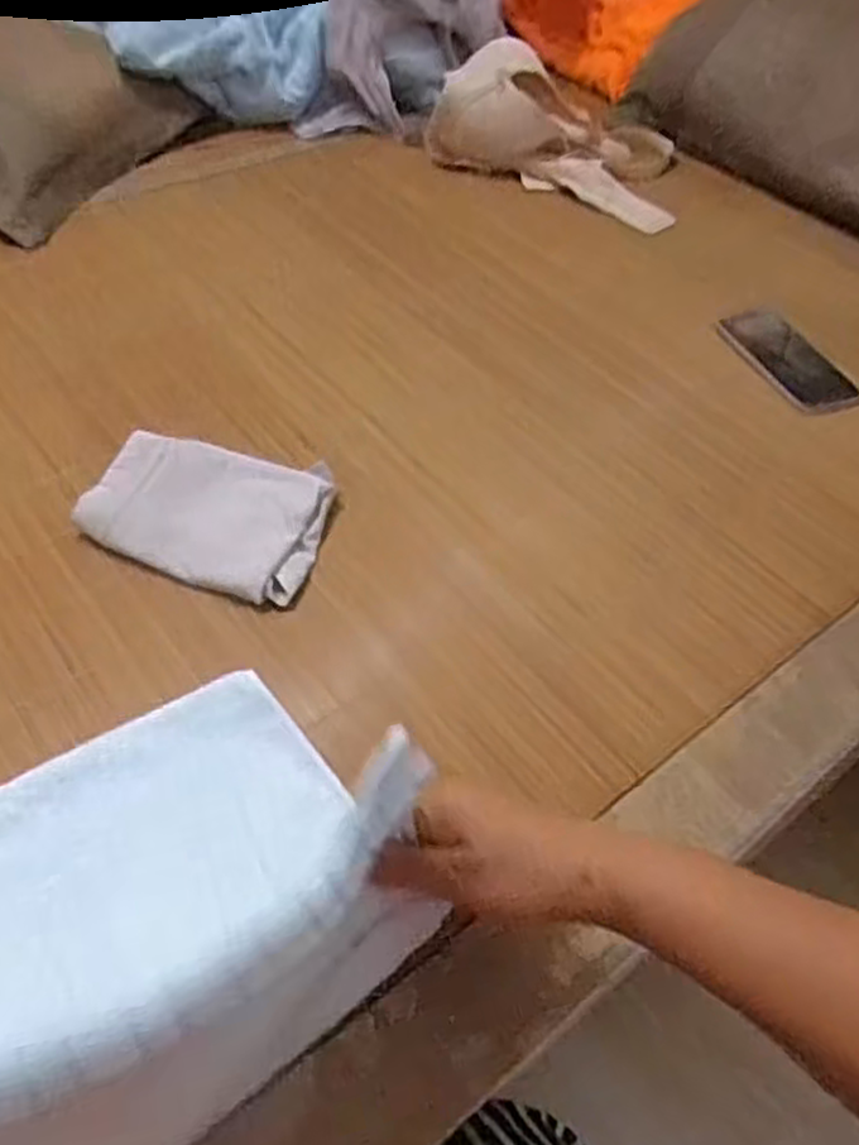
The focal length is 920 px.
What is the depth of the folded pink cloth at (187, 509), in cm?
64.9
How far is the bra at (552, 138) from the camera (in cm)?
107.1
